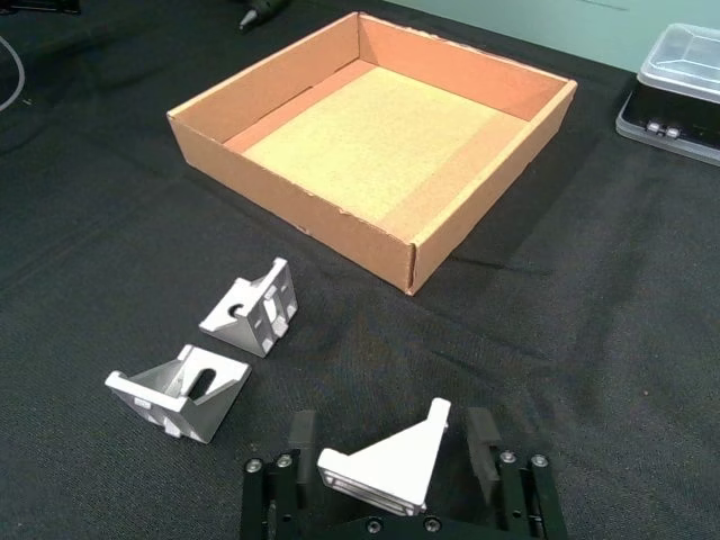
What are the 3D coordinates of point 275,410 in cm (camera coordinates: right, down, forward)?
(-3.9, 6.4, 20.5)

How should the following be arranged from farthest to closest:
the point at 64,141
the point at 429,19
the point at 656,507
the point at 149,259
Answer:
the point at 429,19, the point at 64,141, the point at 149,259, the point at 656,507

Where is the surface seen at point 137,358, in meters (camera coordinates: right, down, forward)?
(-0.112, 0.044, 0.222)

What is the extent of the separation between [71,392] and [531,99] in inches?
13.79

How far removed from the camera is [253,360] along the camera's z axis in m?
0.221

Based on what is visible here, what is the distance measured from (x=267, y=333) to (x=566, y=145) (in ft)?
0.850

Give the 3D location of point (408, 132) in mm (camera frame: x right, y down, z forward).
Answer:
(38, -106, 336)

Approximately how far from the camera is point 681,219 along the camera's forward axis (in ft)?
0.911

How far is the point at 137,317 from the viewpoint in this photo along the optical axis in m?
0.237

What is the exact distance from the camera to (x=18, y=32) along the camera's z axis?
1.506 ft

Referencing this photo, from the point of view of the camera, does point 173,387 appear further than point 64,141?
No

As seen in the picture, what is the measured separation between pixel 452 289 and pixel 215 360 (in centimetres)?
13.0

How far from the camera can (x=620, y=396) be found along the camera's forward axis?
20.6cm

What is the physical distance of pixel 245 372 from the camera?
0.695 feet

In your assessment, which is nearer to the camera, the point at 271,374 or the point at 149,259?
the point at 271,374

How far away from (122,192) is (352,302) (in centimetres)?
18.3

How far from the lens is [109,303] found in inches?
9.60

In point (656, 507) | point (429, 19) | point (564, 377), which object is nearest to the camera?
point (656, 507)

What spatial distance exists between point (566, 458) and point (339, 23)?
0.359 m

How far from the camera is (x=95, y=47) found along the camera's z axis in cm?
43.8

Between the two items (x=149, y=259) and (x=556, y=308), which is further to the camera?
(x=149, y=259)

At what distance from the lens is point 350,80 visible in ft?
1.270

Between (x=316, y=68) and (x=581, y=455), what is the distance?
0.340m
